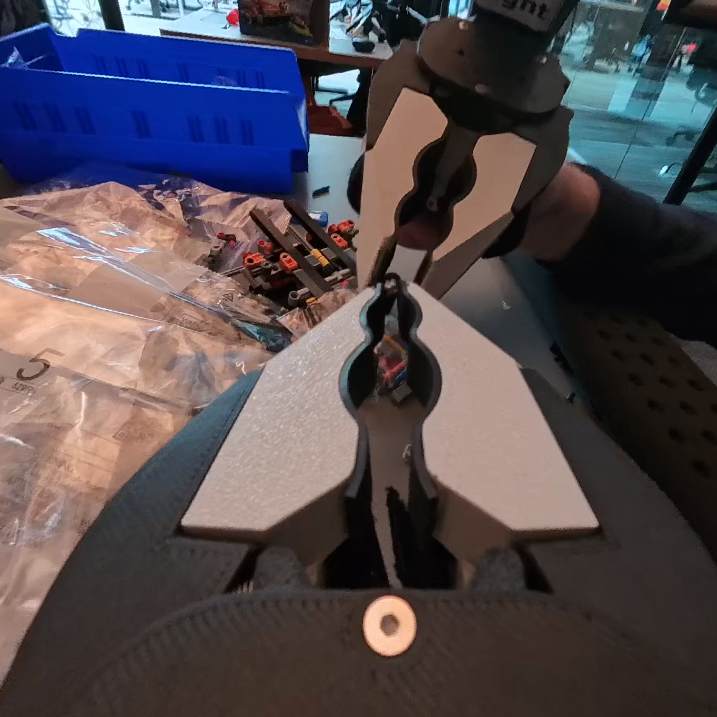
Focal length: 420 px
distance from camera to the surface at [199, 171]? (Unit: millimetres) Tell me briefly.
Estimated at 434 mm.

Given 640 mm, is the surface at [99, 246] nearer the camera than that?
Yes.

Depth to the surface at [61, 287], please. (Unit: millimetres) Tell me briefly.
I'd estimate 255 mm.

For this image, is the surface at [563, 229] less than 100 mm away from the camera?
No.

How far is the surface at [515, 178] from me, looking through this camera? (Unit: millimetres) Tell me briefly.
I'd say 169 mm.

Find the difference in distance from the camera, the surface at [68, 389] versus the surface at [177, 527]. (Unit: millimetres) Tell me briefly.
Close to 146 mm.

